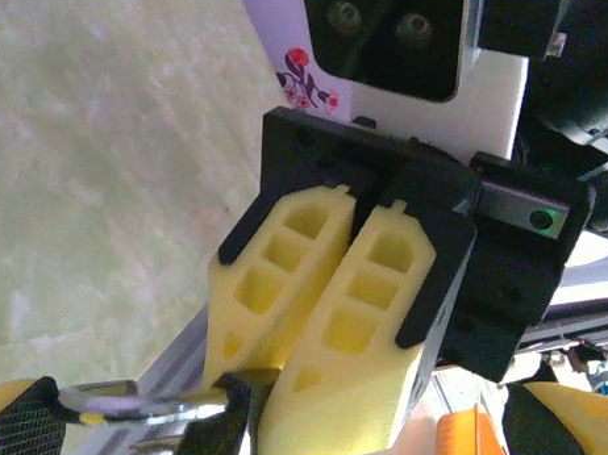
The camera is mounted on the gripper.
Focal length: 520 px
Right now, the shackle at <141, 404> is 2.7 cm from the gripper tips.
